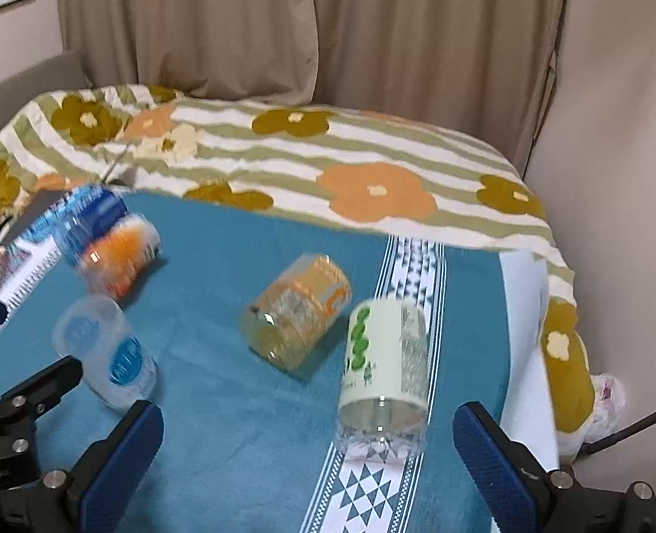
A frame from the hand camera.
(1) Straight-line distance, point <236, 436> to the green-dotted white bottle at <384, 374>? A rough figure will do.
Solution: roughly 118 mm
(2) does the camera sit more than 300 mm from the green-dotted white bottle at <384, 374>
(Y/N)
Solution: N.
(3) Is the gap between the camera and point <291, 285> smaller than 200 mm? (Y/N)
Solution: N.
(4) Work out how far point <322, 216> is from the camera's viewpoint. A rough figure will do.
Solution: Depth: 725 mm.
